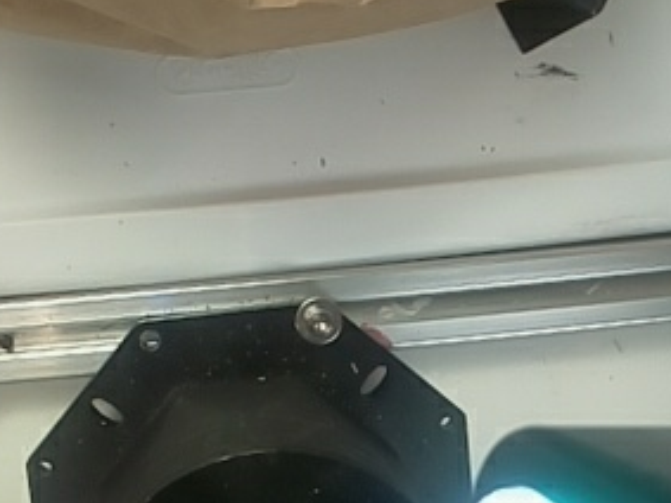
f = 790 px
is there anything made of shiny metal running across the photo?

yes, a metal rail

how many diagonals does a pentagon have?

a pentagon has five diagonals.

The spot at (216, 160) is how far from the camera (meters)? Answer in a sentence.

I'd say 0.267 metres.

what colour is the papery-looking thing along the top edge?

light brown

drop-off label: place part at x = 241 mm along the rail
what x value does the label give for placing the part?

the label gives an x value of 241 mm.

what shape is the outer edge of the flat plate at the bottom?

it has straight, angled sides, like part of an octagon.

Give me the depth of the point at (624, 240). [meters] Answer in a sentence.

It's about 0.296 metres away.

